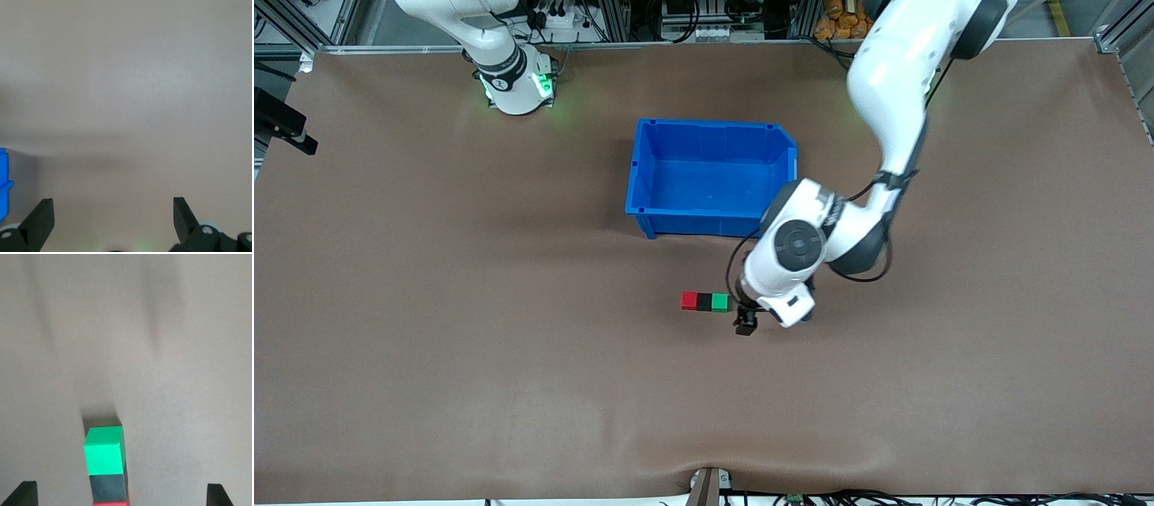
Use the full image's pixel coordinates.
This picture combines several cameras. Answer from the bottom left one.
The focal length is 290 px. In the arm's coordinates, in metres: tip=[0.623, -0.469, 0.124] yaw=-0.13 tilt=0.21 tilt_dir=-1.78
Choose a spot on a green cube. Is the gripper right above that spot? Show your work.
Green cube: at (104, 450)
Going straight down, the gripper lands at: (132, 418)
Error right in the image: about -0.023 m
Error up in the image: about -0.011 m
Image right, in the arm's axes = (cos(yaw), sin(yaw)) = (cos(-0.13), sin(-0.13)) = (0.992, -0.130)
Image up, in the arm's axes = (-sin(yaw), cos(yaw)) = (0.130, 0.992)
Move = error right * image right + error up * image up = -0.023 * (0.992, -0.130) + (-0.011) * (0.130, 0.992) = (-0.024, -0.008) m
Goal = tip + move = (0.623, -0.469) + (-0.024, -0.008) = (0.599, -0.477) m
Length of the move = sqrt((-0.024)^2 + (-0.008)^2) = 0.025 m
Lined up (within 0.02 m)? 0.025 >= 0.02, so no
